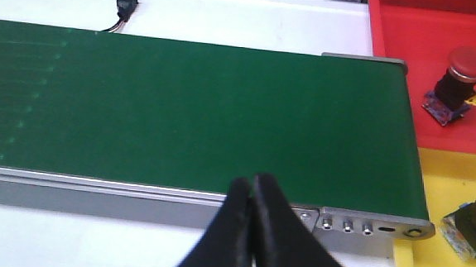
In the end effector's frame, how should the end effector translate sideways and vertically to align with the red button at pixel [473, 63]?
It's 7.7 in to the right and 1.2 in down in the gripper's frame.

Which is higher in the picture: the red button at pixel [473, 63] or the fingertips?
In the picture, the red button at pixel [473, 63] appears higher than the fingertips.

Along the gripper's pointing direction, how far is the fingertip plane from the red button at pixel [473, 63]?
Roughly 10.1 in.

